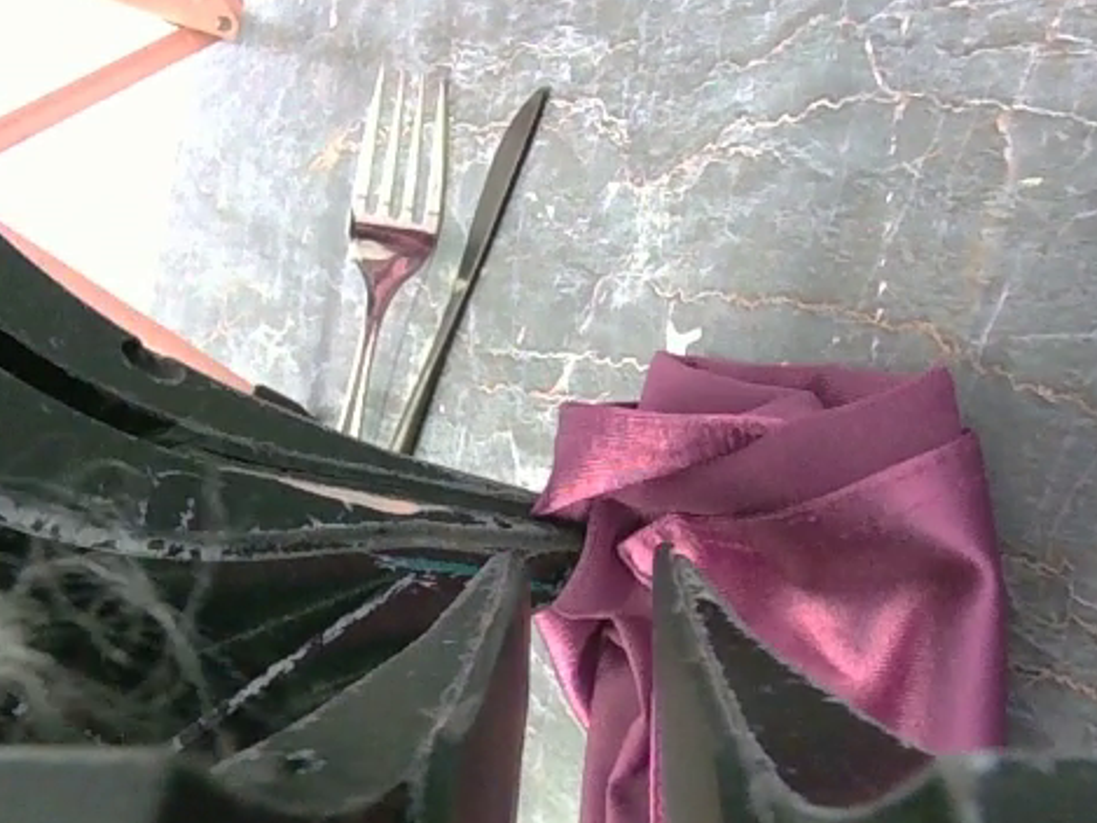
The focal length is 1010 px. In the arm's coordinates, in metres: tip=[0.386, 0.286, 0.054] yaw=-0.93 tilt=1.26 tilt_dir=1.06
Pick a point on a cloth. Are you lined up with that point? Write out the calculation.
Cloth: at (789, 468)
Where the gripper would land if lowered straight down: (590, 572)
Gap right in the image ≈ 0.019 m
Gap up in the image ≈ 0.016 m
Image right, in the arm's axes = (cos(yaw), sin(yaw)) = (cos(-0.93), sin(-0.93)) = (0.598, -0.802)
Image up, in the arm's axes = (-sin(yaw), cos(yaw)) = (0.802, 0.598)
Move = gap right × image right + gap up × image up = 0.019 × (0.598, -0.802) + 0.016 × (0.802, 0.598) = (0.024, -0.006) m
New position = tip + move = (0.386, 0.286) + (0.024, -0.006) = (0.410, 0.280) m
Length of the move = √(0.024² + (-0.006)²) = 0.025 m
Lined up (within 0.02 m)? 0.025 ≥ 0.02, so no
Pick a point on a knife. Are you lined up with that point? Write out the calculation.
Knife: at (499, 185)
Where the gripper would land if lowered straight down: (590, 572)
Gap right in the image ≈ -0.101 m
Gap up in the image ≈ 0.111 m
Image right, in the arm's axes = (cos(yaw), sin(yaw)) = (cos(-0.93), sin(-0.93)) = (0.598, -0.802)
Image up, in the arm's axes = (-sin(yaw), cos(yaw)) = (0.802, 0.598)
Move = gap right × image right + gap up × image up = -0.101 × (0.598, -0.802) + 0.111 × (0.802, 0.598) = (0.029, 0.147) m
New position = tip + move = (0.386, 0.286) + (0.029, 0.147) = (0.415, 0.433) m
Length of the move = √(0.029² + 0.147²) = 0.150 m
Lined up (within 0.02 m)? 0.150 ≥ 0.02, so no
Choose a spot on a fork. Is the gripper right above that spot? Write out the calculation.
Fork: at (396, 209)
Where the gripper would land if lowered straight down: (590, 572)
Gap right in the image ≈ -0.168 m
Gap up in the image ≈ 0.128 m
Image right, in the arm's axes = (cos(yaw), sin(yaw)) = (cos(-0.93), sin(-0.93)) = (0.598, -0.802)
Image up, in the arm's axes = (-sin(yaw), cos(yaw)) = (0.802, 0.598)
Move = gap right × image right + gap up × image up = -0.168 × (0.598, -0.802) + 0.128 × (0.802, 0.598) = (0.002, 0.211) m
New position = tip + move = (0.386, 0.286) + (0.002, 0.211) = (0.388, 0.497) m
Length of the move = √(0.002² + 0.211²) = 0.211 m
Lined up (within 0.02 m)? 0.211 ≥ 0.02, so no
